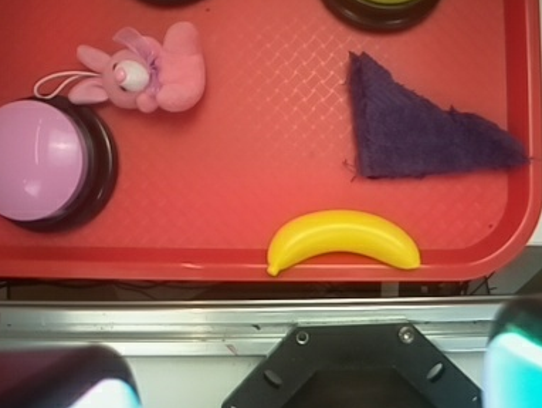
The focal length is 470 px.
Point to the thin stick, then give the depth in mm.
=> I can't see the thin stick here.
Could you estimate how far the spot at pixel (153, 213) is from the camera? [mm]
=> about 296 mm
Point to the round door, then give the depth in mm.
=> I don't see any round door in this image.
